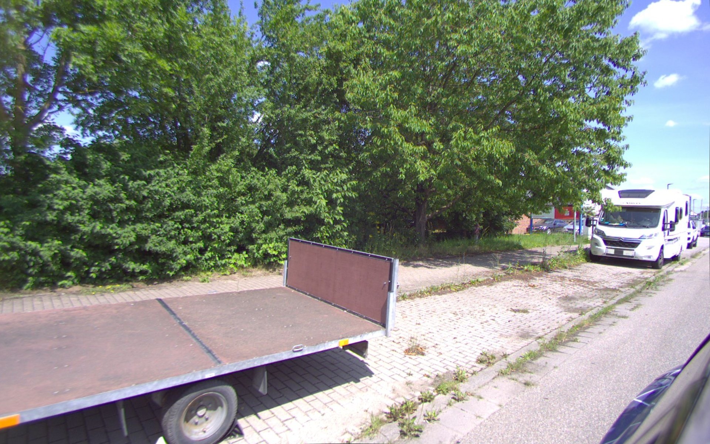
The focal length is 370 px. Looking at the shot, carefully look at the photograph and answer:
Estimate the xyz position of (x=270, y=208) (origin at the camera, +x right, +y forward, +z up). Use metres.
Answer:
(-1.75, 8.03, 0.20)

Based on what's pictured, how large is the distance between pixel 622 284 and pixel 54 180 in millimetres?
11692

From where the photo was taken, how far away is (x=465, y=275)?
8262 millimetres

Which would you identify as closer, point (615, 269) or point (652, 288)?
point (652, 288)

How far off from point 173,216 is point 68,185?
1.65 meters

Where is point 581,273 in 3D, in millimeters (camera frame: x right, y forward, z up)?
(6451, 10256, -1500)

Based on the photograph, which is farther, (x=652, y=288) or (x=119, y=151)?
(x=652, y=288)

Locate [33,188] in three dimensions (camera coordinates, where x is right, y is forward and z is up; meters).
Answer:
(-5.14, 5.96, 0.46)

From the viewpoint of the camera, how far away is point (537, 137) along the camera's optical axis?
10.8 meters

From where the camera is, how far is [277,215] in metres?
8.29

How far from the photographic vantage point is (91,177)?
5.99 m

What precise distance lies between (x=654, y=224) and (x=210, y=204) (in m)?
14.1

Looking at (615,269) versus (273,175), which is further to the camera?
(615,269)

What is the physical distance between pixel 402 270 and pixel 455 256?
396 centimetres

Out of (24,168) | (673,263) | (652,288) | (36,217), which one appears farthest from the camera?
(673,263)

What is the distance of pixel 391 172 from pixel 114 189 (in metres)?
7.71

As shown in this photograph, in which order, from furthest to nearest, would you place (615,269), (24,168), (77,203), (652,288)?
(615,269), (652,288), (24,168), (77,203)

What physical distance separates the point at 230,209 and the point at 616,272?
1095 centimetres

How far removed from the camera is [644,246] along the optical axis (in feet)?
39.9

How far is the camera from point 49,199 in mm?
5593

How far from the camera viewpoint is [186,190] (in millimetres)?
7070

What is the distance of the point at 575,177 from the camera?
35.2 feet

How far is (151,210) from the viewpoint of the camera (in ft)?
21.1
